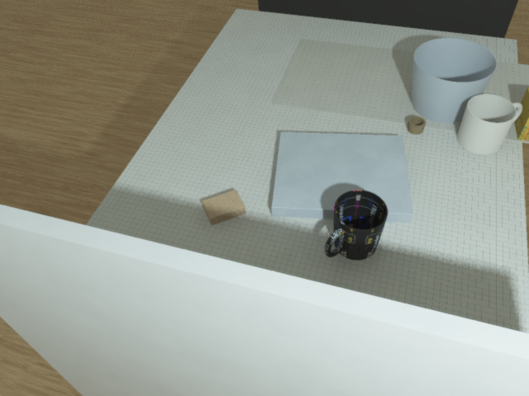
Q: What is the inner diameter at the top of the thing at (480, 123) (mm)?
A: 81
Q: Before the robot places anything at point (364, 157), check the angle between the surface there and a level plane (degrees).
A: 0
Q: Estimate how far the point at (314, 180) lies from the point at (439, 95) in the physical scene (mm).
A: 301
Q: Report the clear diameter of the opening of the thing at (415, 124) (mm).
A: 24
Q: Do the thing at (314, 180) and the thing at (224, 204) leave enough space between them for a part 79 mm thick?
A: Nope
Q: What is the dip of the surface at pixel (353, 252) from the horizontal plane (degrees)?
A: 86
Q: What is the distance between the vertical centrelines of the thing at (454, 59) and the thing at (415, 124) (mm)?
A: 103
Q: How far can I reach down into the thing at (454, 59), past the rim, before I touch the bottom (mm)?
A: 103
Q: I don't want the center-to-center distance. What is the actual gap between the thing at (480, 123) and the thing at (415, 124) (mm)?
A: 63
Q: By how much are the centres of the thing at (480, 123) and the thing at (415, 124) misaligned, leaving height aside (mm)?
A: 121
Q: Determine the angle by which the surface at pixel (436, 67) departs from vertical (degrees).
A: 8
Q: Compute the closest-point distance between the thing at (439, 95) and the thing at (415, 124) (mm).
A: 23
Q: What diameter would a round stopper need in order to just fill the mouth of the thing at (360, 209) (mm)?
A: 77
